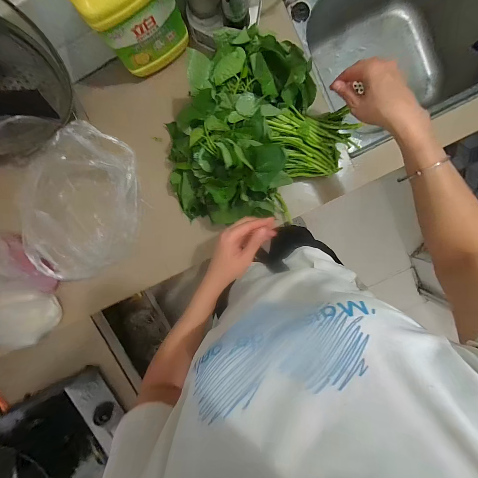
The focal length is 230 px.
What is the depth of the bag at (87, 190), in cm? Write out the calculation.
Edge pixels: (77, 119), (77, 280)
Physical size ≈ 35.1 cm
Size in pixels = 280 - 119 = 161 px
Distance = focal length · physical size / size in pixels = 230 · 35.1 / 161 = 50.1 cm
